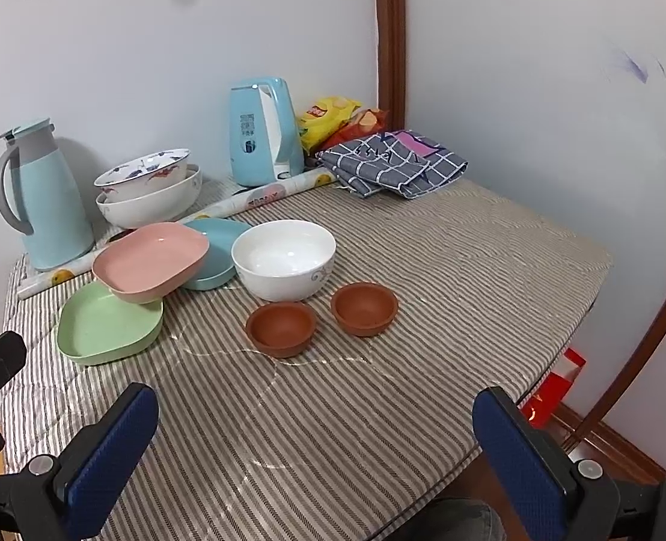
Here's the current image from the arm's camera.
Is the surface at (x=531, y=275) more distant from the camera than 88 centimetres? No
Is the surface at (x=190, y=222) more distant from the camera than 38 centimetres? Yes
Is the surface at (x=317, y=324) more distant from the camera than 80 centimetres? No
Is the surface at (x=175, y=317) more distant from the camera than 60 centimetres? No
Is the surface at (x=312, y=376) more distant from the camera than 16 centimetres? Yes
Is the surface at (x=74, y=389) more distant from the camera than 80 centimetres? No
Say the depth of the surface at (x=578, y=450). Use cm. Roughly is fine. 83
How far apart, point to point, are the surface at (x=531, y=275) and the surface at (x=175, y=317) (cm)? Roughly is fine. 48
